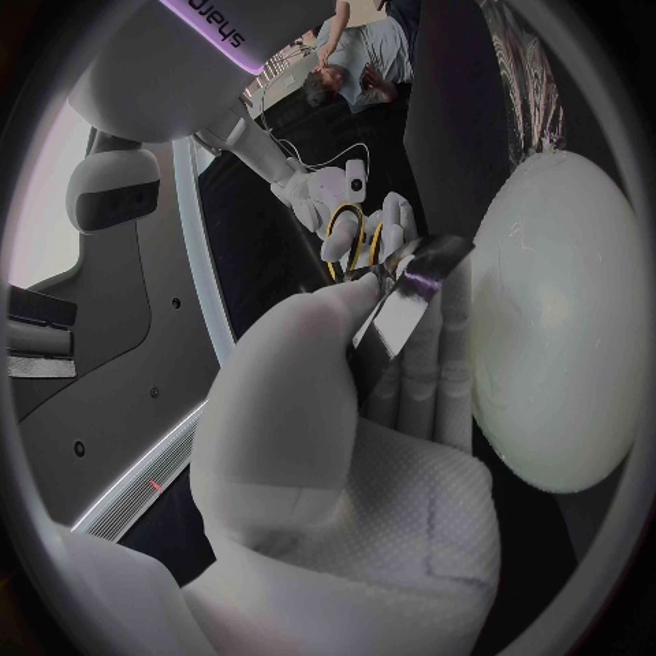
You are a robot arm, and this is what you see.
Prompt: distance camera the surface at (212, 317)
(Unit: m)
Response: Its depth is about 1.52m.

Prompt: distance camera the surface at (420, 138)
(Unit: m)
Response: Its depth is about 0.37m.

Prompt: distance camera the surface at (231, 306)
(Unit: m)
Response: Its depth is about 1.66m.

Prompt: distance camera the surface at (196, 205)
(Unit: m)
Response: Its depth is about 1.35m.

